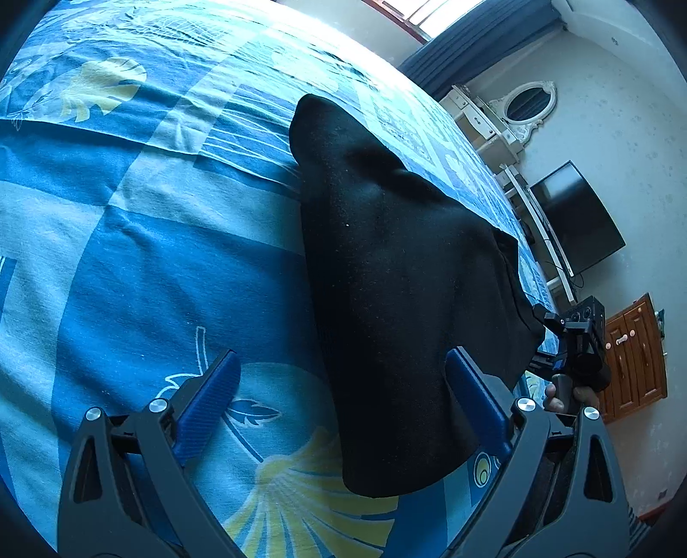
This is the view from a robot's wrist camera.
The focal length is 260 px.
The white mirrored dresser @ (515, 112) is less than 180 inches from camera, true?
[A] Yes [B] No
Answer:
A
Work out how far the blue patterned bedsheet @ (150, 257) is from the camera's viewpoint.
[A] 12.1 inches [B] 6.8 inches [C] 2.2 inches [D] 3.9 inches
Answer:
D
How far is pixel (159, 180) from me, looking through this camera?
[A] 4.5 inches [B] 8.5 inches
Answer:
A
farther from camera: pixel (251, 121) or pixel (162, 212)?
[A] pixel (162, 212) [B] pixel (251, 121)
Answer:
B
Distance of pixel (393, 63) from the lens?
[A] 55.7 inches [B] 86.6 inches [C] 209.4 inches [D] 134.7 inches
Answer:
B
